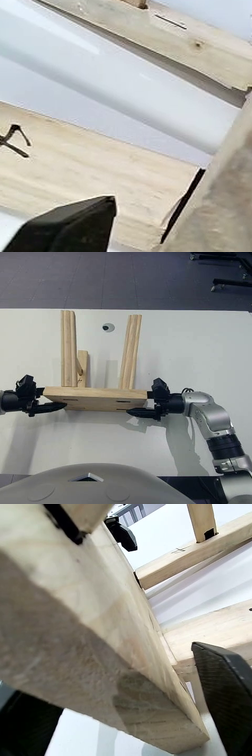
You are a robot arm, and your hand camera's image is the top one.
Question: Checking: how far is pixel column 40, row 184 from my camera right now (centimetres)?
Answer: around 13.6 cm

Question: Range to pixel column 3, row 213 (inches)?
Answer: around 5.7 in

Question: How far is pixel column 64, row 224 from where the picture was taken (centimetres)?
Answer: around 7.2 cm

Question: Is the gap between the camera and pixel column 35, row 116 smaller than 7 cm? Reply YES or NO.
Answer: NO

